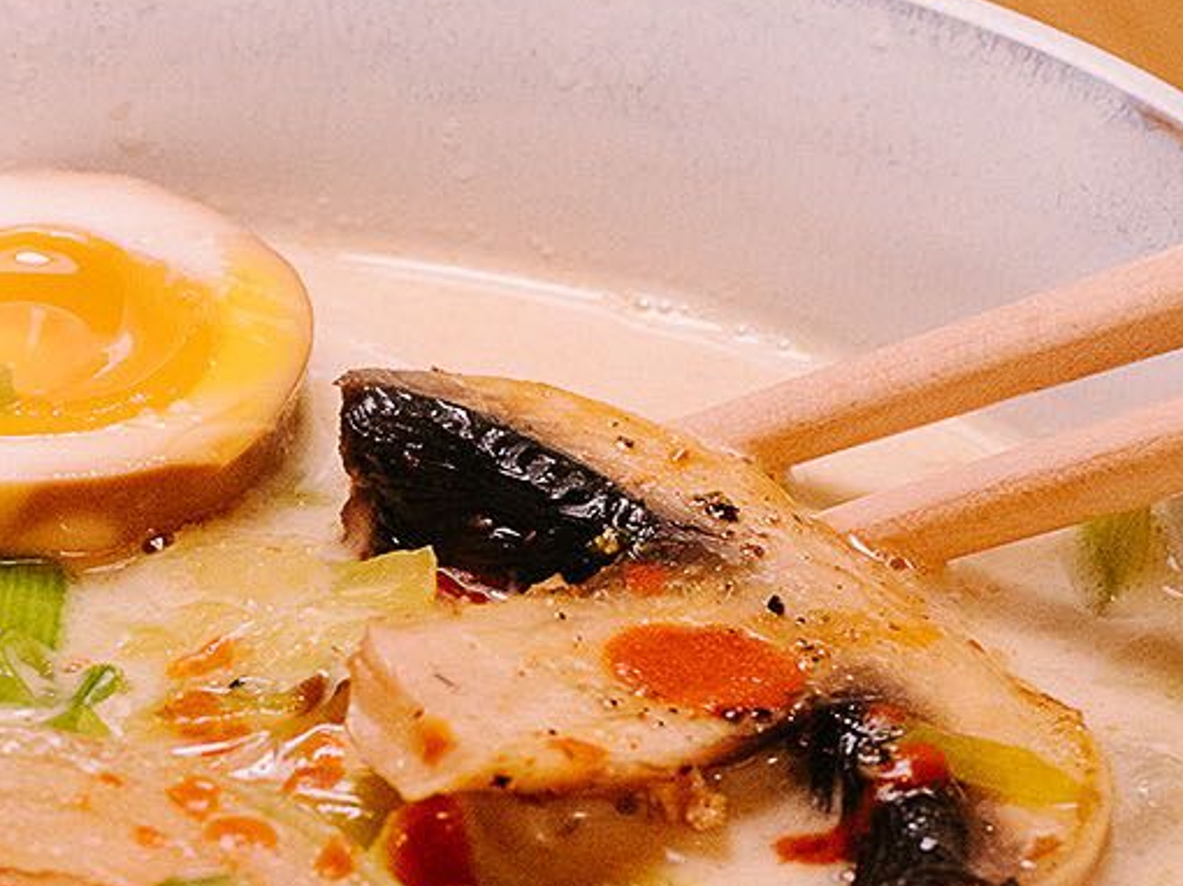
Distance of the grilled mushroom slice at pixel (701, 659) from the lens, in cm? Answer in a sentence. Relative to the camera, the grilled mushroom slice at pixel (701, 659) sits at a depth of 41.9 centimeters.
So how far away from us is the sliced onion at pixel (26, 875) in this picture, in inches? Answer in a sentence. The distance from the camera to the sliced onion at pixel (26, 875) is 14.8 inches.
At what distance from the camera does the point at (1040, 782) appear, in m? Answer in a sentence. The point at (1040, 782) has a depth from the camera of 0.408 meters.
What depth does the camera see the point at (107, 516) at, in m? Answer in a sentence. From the viewpoint of this photo, the point at (107, 516) is 0.447 meters away.
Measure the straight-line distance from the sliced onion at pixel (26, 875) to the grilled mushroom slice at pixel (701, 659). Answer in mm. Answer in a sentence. The vector from the sliced onion at pixel (26, 875) to the grilled mushroom slice at pixel (701, 659) has a length of 69 millimeters.
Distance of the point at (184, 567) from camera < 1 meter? yes
